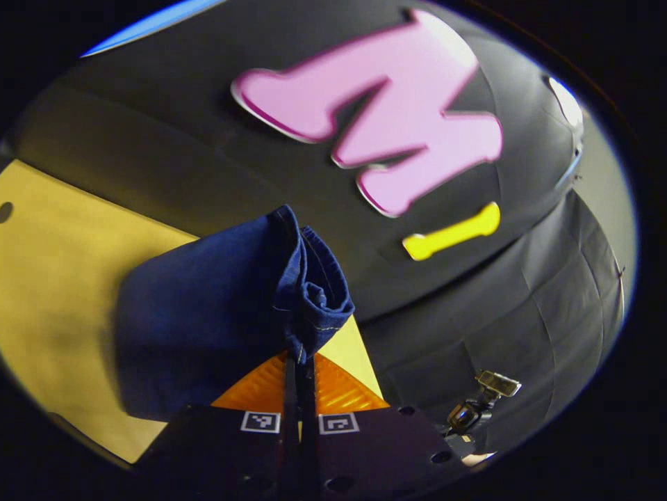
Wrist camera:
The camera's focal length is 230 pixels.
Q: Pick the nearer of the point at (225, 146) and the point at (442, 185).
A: Pretty sure it's the point at (225, 146).
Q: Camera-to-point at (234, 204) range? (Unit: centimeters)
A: Maybe 31.5 centimetres.
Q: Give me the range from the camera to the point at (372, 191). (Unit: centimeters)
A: I'd say 32.6 centimetres.
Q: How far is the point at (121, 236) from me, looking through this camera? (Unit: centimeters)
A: 24.5 centimetres from the camera.
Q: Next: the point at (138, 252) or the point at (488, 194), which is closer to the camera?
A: The point at (138, 252) is nearer.
